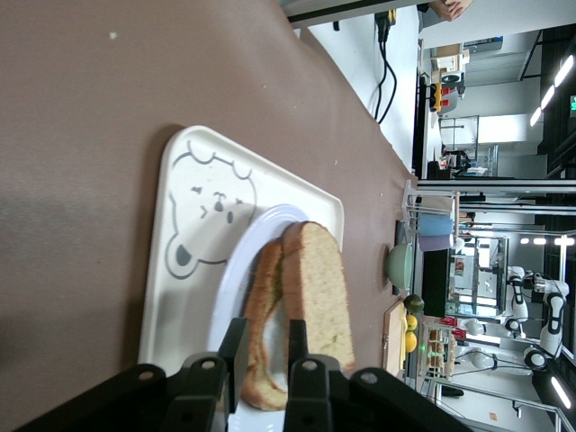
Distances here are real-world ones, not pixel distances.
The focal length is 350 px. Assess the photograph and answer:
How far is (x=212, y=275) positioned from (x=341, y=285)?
0.147 m

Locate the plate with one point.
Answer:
(236,278)

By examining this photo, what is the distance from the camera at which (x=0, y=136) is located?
0.504 feet

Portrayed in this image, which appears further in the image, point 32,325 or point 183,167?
point 183,167

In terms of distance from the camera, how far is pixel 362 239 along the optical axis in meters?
0.734

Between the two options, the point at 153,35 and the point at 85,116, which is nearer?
the point at 85,116

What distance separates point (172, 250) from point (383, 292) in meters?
0.812

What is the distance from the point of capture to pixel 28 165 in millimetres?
164

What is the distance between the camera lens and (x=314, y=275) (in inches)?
12.53

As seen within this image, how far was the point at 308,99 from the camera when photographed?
44.9cm

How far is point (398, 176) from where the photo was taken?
43.18 inches

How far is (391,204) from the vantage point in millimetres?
1022

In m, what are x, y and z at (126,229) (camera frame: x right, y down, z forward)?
(-0.101, 0.006, 0.214)

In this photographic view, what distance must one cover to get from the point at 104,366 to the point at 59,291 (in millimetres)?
56

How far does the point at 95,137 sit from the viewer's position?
0.193m

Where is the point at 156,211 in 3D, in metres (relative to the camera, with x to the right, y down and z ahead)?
(-0.090, -0.005, 0.233)

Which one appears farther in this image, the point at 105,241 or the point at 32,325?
the point at 105,241

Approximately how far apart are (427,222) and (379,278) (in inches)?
16.77
